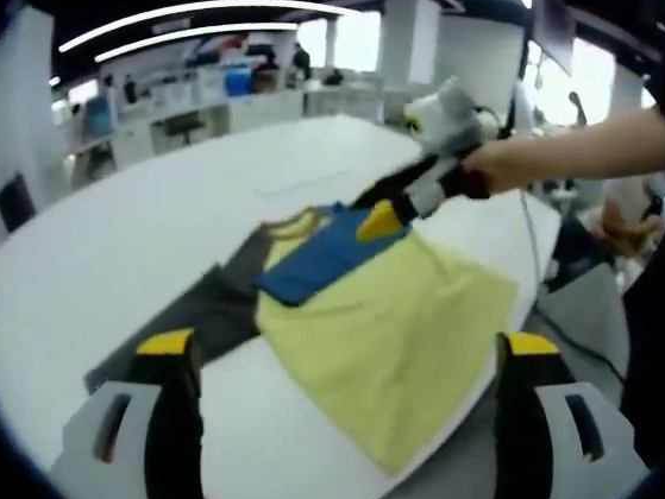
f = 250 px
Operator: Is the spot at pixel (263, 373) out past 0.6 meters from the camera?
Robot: No
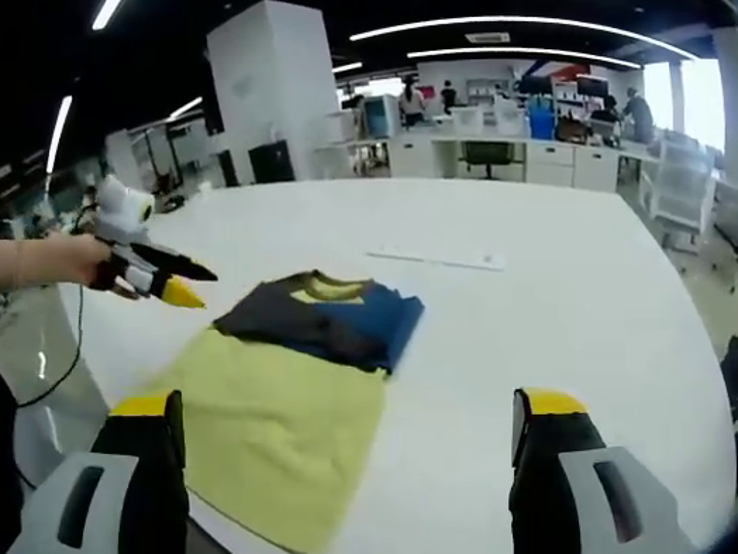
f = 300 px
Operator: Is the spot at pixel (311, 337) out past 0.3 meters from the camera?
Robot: Yes
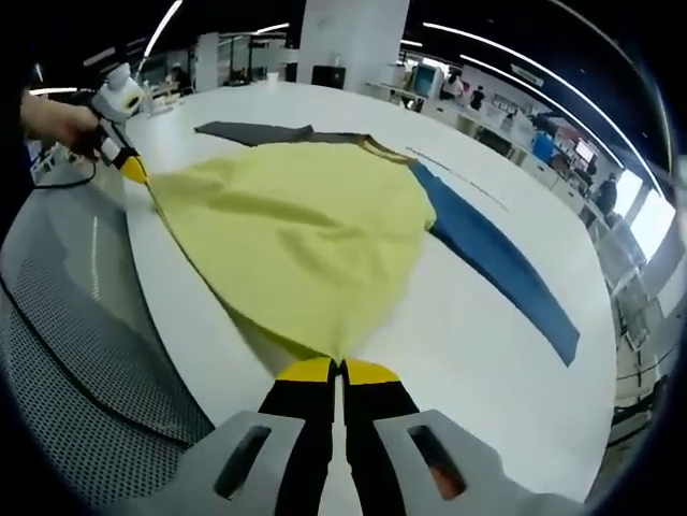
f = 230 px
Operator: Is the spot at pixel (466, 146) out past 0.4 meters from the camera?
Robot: Yes
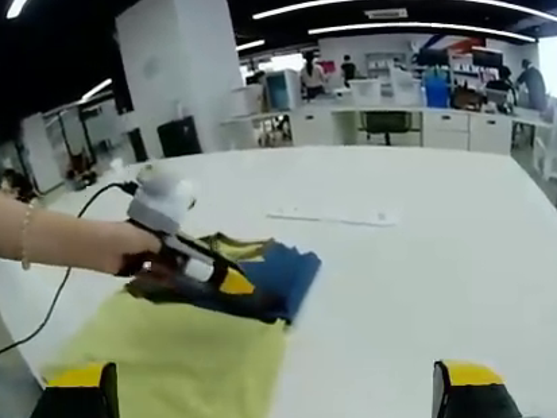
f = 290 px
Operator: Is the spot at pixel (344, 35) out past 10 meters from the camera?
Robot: No
